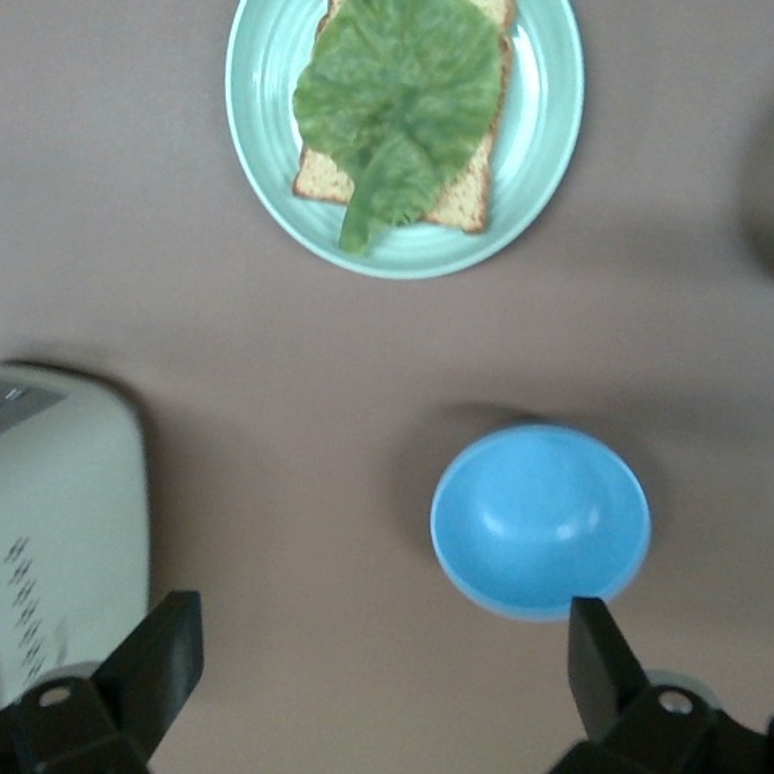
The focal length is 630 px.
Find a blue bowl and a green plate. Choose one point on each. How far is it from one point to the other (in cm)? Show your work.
Blue bowl: at (540, 515), depth ≈ 44.0 cm
Green plate: at (271, 31), depth ≈ 35.3 cm
Difference in the image plane ≈ 33.7 cm
Depth difference = 44.0 − 35.3 = 8.7 cm
Straight-line distance = √(difference in the image plane² + depth difference²) = √(33.7² + 8.7²) = 34.8 cm
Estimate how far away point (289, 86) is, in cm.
36.4
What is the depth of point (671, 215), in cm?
37.4
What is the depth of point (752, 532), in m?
0.435
